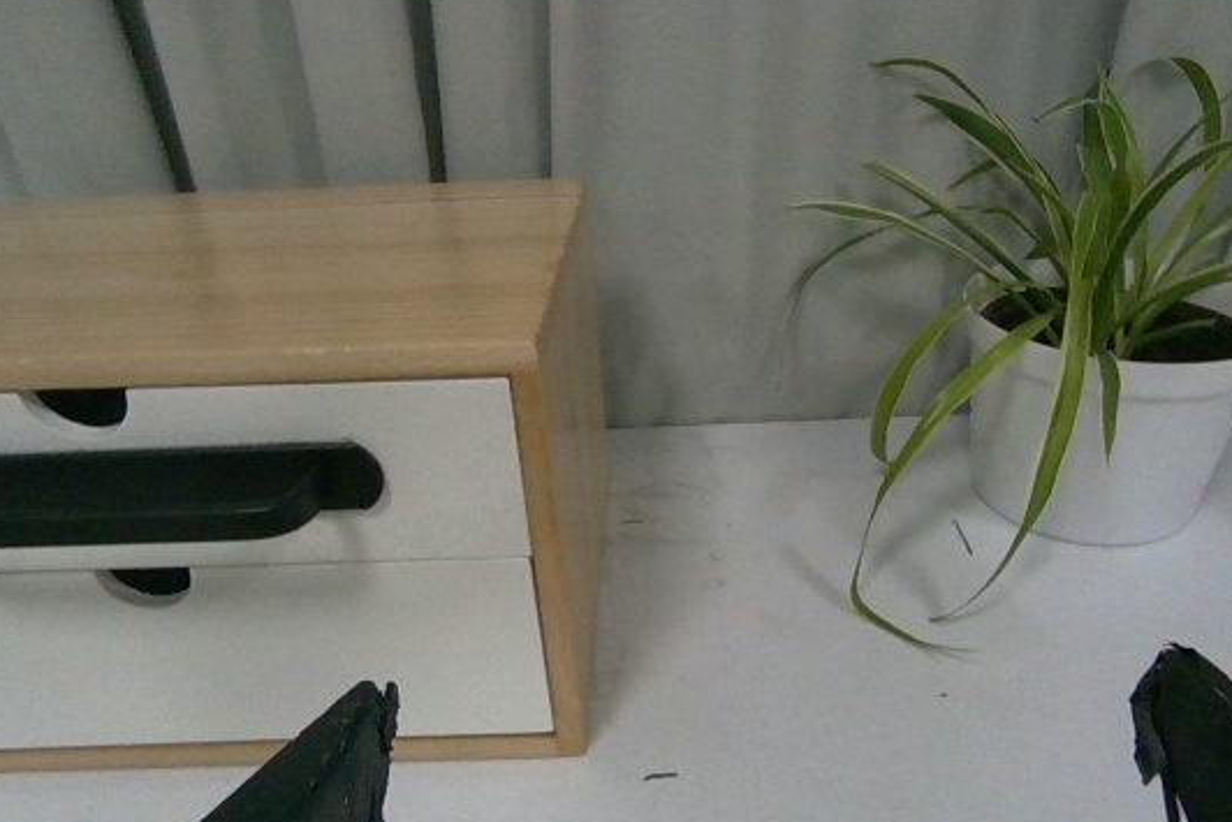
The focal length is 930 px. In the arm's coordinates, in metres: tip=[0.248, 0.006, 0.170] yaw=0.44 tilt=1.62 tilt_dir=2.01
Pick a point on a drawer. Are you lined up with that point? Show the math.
Drawer: pixel (28, 658)
Going straight down, the gripper lands: below the picture
Offset right in the picture ≈ -0.288 m
Offset up in the picture ≈ 0.236 m
Picture right, in the arm's axes = (cos(yaw), sin(yaw)) = (cos(0.44), sin(0.44)) = (0.905, 0.426)
Picture up, in the arm's axes = (-sin(yaw), cos(yaw)) = (-0.426, 0.905)
Move = offset right × picture right + offset up × picture up = -0.288 × (0.905, 0.426) + 0.236 × (-0.426, 0.905) = (-0.361, 0.091) m
Goal = tip + move = (0.248, 0.006) + (-0.361, 0.091) = (-0.113, 0.097) m
Length of the move = √((-0.361)² + 0.091²) = 0.372 m
Lined up (within 0.02 m)? 0.372 ≥ 0.02, so no
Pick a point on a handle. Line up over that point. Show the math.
Handle: pixel (135, 496)
Going straight down, the gripper lands: below the picture
Offset right in the picture ≈ -0.200 m
Offset up in the picture ≈ 0.210 m
Picture right, in the arm's axes = (cos(yaw), sin(yaw)) = (cos(0.44), sin(0.44)) = (0.905, 0.426)
Picture up, in the arm's axes = (-sin(yaw), cos(yaw)) = (-0.426, 0.905)
Move = offset right × picture right + offset up × picture up = -0.200 × (0.905, 0.426) + 0.210 × (-0.426, 0.905) = (-0.270, 0.105) m
Goal = tip + move = (0.248, 0.006) + (-0.270, 0.105) = (-0.022, 0.111) m
Length of the move = √((-0.270)² + 0.105²) = 0.290 m
Lined up already (within 0.02 m)? 0.290 ≥ 0.02, so no
